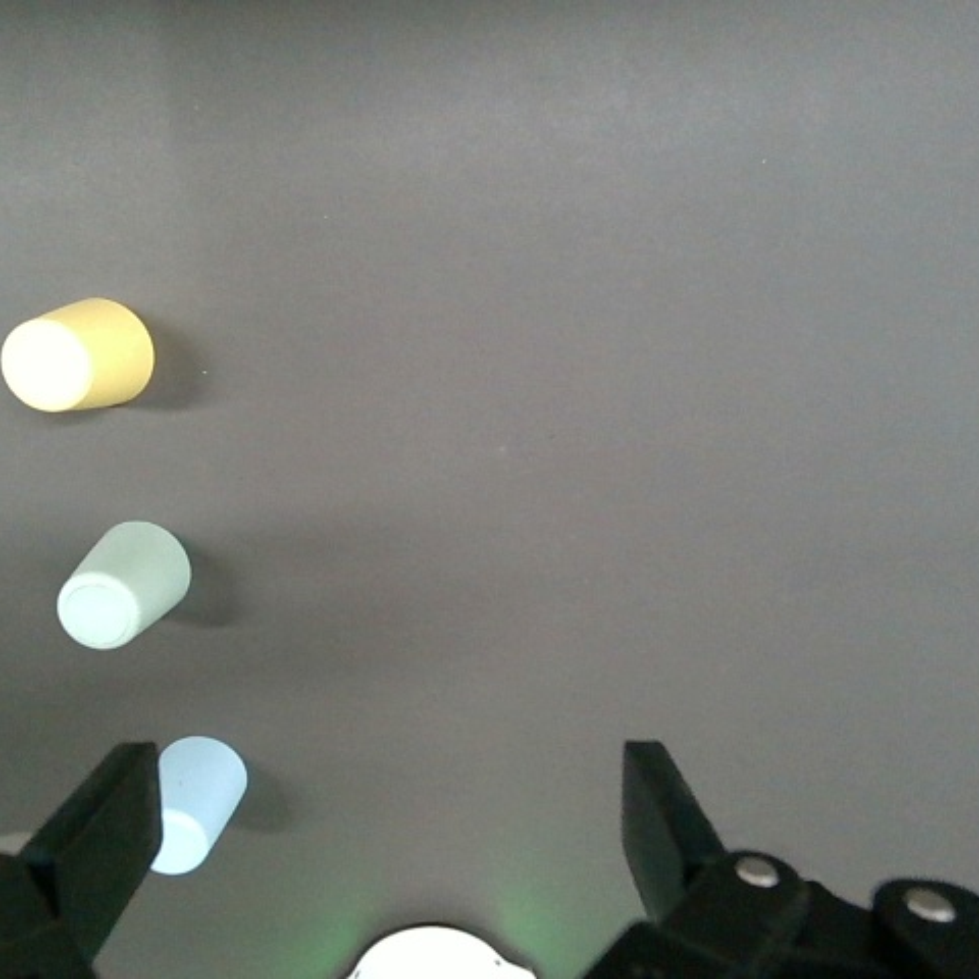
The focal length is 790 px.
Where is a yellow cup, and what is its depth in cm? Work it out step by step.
Position in the image: (84, 355)
Endpoints: (8, 383), (147, 336)
Apparent size = √((147 − 8)² + (383 − 336)²) = 147 px
Real size ≈ 9.9 cm
Distance from the camera = focal length × real size / apparent size = 790 × 9.9 / 147 = 53.2 cm
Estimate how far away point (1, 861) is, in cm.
10.9
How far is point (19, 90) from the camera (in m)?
0.51
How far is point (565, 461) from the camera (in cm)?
58.1
